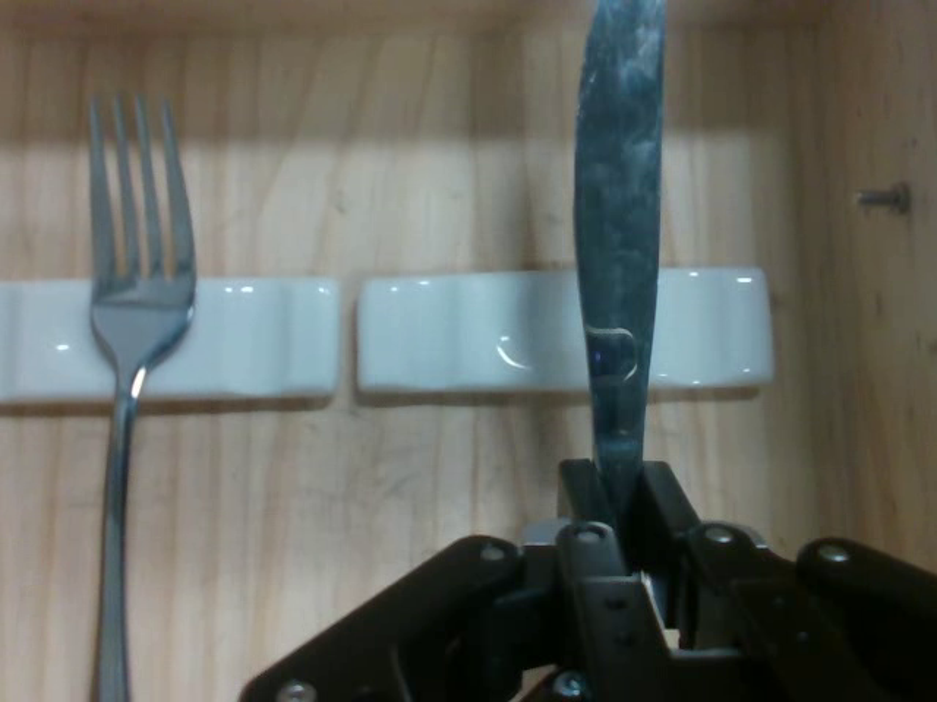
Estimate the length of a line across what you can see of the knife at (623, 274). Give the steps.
Physical size ≈ 1.6 cm
Edge pixels: (578, 273), (657, 276)
Apparent size = √((657 - 578)² + (276 - 273)²) = 79 px
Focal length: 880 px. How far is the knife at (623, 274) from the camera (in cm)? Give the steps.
Distance from the camera = focal length × physical size / apparent size = 880 × 1.6 / 79 = 17.8 cm
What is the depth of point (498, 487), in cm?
25.1
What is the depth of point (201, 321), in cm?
24.9
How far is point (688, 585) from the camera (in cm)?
13.6
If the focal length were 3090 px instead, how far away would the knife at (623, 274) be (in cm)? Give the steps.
Distance from the camera = focal length × physical size / apparent size = 3090 × 1.6 / 79 = 62.6 cm
